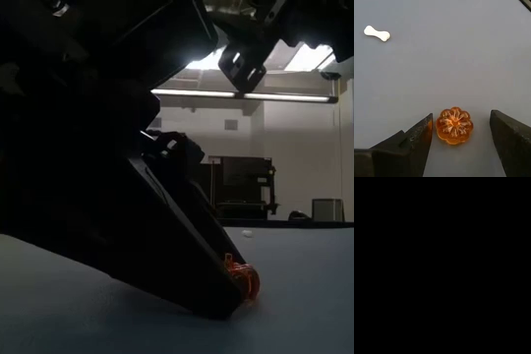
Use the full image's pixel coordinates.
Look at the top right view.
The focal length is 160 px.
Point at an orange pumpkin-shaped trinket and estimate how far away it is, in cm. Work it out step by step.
Pixel: (455, 126)
Edges: (438, 117), (470, 134)
Size in pixels = √((470 − 438)² + (134 − 117)²) = 36 px
Actual size ≈ 2.2 cm
Distance from the camera = focal length × actual size / size in pixels = 160 × 2.2 / 36 = 9.8 cm
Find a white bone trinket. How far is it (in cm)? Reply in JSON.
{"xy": [377, 33], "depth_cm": 14.5}
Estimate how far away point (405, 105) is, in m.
0.113
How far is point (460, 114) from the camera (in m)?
0.101
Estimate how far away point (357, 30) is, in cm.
15.1
